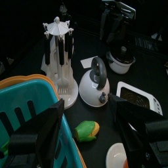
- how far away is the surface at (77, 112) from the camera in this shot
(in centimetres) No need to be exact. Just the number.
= 36
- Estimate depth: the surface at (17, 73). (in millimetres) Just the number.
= 432
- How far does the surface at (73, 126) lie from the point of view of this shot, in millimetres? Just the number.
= 331
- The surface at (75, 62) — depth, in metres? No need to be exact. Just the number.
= 0.50
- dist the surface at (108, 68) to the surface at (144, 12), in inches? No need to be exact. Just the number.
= 18
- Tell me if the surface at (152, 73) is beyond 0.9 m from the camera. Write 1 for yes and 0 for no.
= 0
